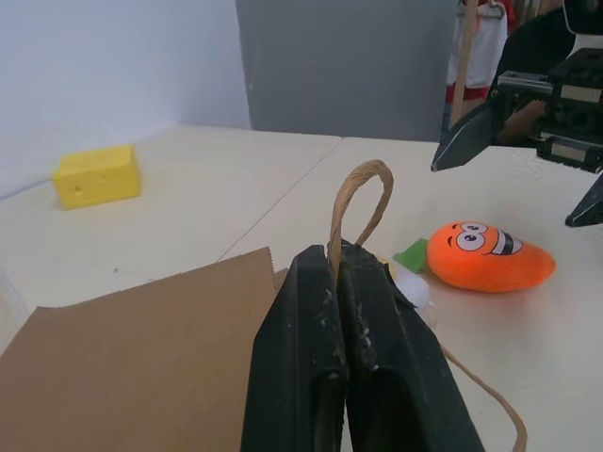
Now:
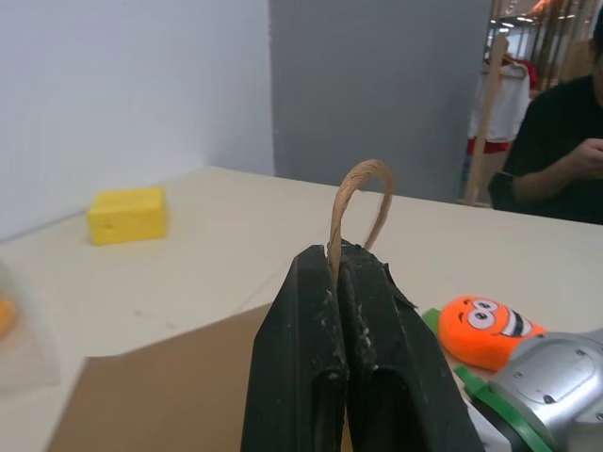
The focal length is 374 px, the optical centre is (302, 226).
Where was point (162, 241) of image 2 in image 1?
[136, 199]
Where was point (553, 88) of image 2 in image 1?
[532, 20]
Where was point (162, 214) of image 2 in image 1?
[133, 171]
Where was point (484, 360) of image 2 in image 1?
[475, 282]
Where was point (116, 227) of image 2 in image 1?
[85, 188]
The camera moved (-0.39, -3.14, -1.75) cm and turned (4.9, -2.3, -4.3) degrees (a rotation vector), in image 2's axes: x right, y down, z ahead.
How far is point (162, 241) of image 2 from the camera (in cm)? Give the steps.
Same point in image 1: (136, 199)
Lens distortion: small
With the camera's turn undone = (136, 199) rotated by (-4.9, 2.3, 4.3) degrees = (155, 220)
Parallax in y = 220 - 241 = -21 px
Pixels from centre = 220 - 226 = -6 px
Depth = (focal length * move down - pixels from centre * move ahead) / parallax = (374 * (-3.14) - (-6) * (-1.75)) / (-21) = (-1174.36 - 10.5) / (-21) = -1184.86 / (-21) = 56.4 cm
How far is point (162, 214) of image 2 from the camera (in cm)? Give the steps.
Same point in image 1: (133, 171)
Lens distortion: small
With the camera's turn undone = (133, 171) rotated by (-4.9, 2.3, 4.3) degrees = (156, 192)
Parallax in y = 192 - 214 = -22 px
Pixels from centre = 192 - 226 = -34 px
Depth = (focal length * move down - pixels from centre * move ahead) / parallax = (374 * (-3.14) - (-34) * (-1.75)) / (-22) = (-1174.36 - 59.5) / (-22) = -1233.86 / (-22) = 56.1 cm
